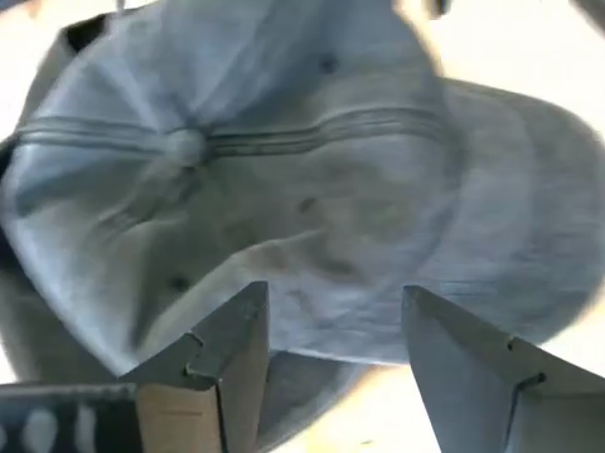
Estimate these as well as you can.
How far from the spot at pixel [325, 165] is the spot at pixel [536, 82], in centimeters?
12.9
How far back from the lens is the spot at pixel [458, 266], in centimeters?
18.4
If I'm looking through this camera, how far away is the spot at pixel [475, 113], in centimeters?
20.8
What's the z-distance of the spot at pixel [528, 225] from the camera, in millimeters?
184
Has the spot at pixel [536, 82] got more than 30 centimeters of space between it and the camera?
No.
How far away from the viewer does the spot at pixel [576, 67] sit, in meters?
0.224
